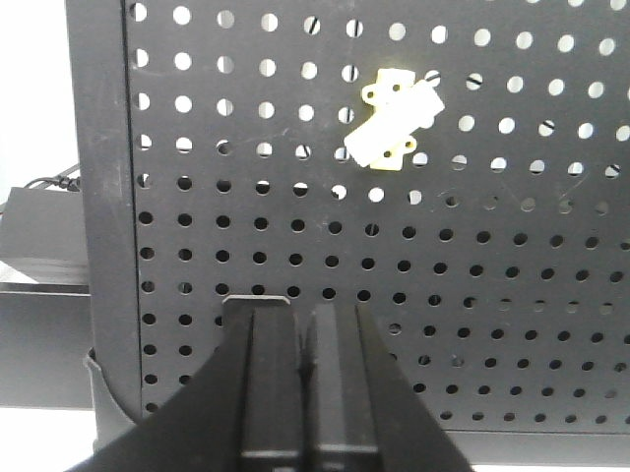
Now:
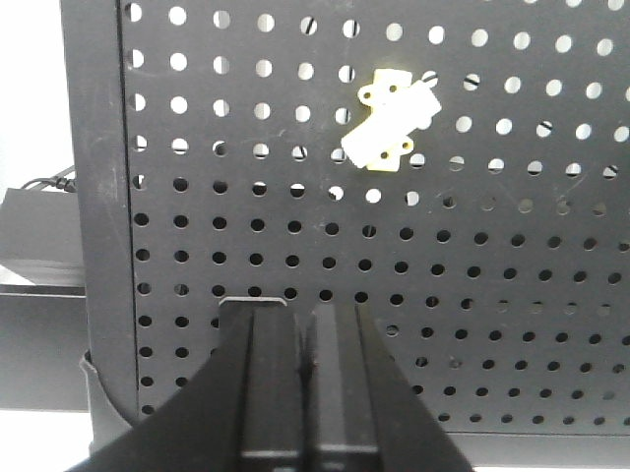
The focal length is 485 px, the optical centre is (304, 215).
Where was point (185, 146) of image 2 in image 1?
[189, 145]
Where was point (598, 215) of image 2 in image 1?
[600, 214]
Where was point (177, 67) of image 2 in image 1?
[181, 66]
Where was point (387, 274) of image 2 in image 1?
[390, 273]
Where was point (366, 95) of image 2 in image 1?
[369, 95]
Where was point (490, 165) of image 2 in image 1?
[493, 164]
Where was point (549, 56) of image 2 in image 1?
[552, 56]
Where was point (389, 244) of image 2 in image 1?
[392, 243]
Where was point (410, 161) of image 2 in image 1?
[413, 160]
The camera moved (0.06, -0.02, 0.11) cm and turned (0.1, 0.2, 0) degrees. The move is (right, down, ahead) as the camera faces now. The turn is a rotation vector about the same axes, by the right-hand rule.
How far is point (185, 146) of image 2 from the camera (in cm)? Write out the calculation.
In image 1: (189, 145)
Lens distortion: small
With the camera's turn undone = (189, 145) rotated by (-0.1, -0.2, 0) degrees = (187, 146)
Disparity in x = 187 - 185 = 2 px, too small to triangulate
Depth ≈ 19.0 cm
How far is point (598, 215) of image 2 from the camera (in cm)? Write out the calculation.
In image 1: (600, 214)
Lens distortion: small
With the camera's turn undone = (600, 214) rotated by (-0.1, -0.2, 0) degrees = (598, 215)
Disparity in x = 598 - 598 = 0 px, too small to triangulate
Depth ≈ 19.6 cm
